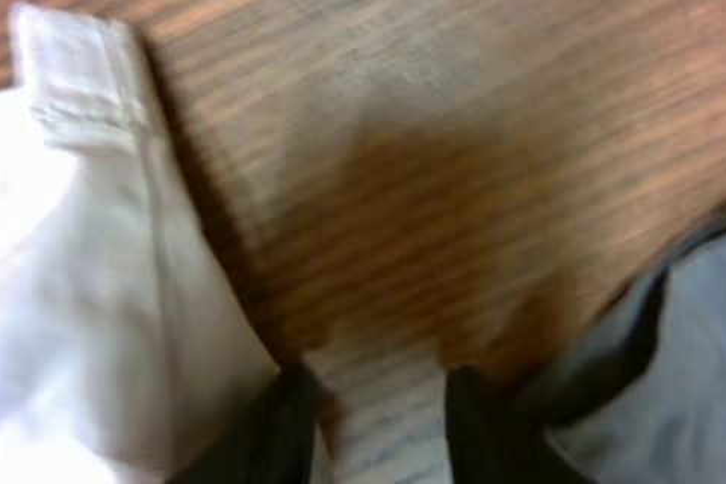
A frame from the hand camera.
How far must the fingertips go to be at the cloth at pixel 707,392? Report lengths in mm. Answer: 66 millimeters
